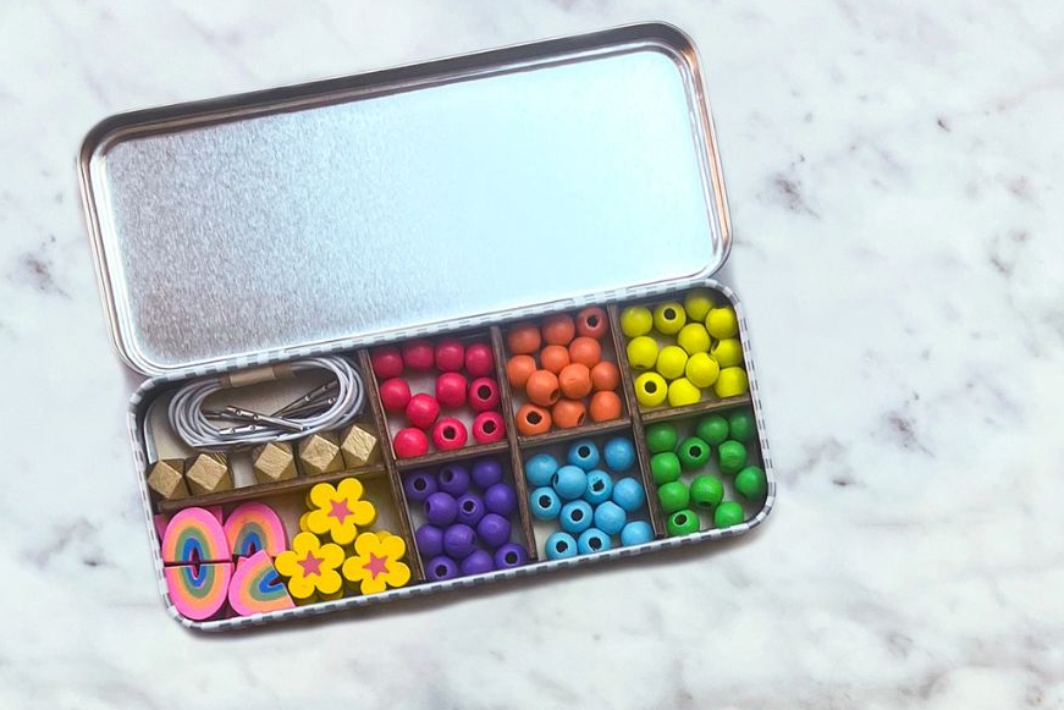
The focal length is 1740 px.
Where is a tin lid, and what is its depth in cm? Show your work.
Pixel: (402, 201)
Edges: (94, 254), (715, 147)
Size in pixels = √((715 - 94)² + (254 - 147)²) = 630 px
True size ≈ 18.8 cm
Distance from the camera = focal length · true size / size in pixels = 1740 · 18.8 / 630 = 51.9 cm
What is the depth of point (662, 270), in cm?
51.8
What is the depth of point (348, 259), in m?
0.519
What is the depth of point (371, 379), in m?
0.511
